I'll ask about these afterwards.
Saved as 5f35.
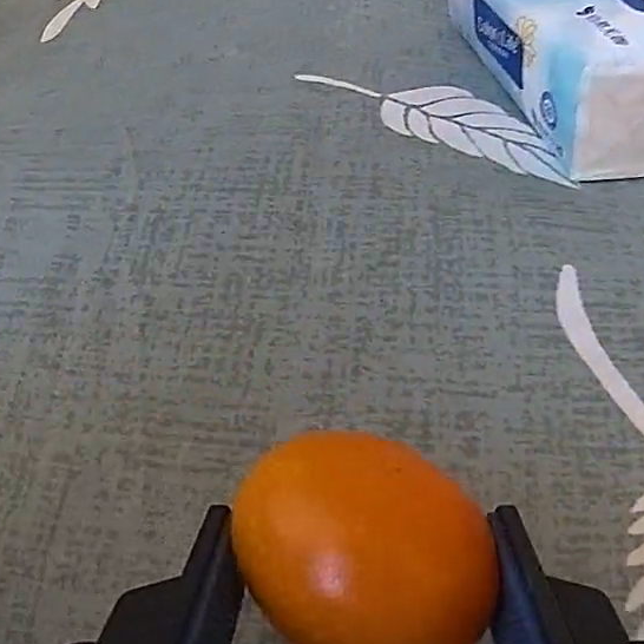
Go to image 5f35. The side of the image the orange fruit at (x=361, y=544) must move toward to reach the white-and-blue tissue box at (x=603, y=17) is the right.
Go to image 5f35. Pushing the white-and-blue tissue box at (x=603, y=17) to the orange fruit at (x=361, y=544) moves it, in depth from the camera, closer
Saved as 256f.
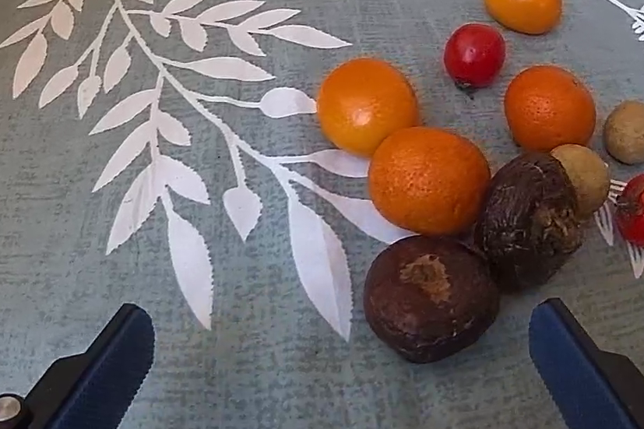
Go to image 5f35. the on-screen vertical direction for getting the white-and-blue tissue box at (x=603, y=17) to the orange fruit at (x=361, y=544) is down
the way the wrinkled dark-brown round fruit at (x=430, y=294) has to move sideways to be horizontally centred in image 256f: left.
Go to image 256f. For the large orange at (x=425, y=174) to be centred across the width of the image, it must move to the left.
